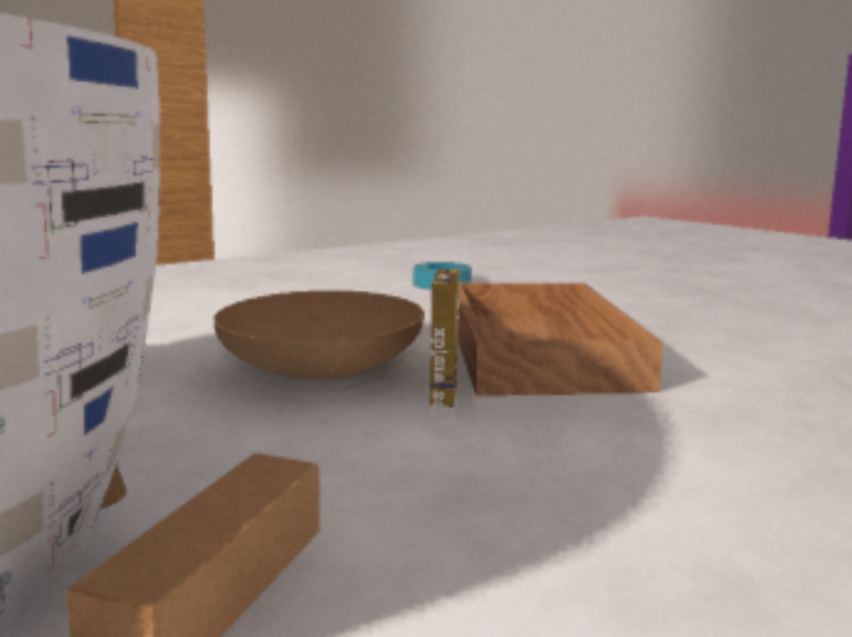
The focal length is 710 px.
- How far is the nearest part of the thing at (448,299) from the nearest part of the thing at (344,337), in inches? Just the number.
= 0.5
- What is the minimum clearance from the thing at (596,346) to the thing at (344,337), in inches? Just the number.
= 1.1
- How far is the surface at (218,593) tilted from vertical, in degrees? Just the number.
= 0
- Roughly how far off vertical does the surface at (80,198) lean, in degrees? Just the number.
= 3
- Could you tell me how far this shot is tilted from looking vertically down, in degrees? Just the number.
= 75
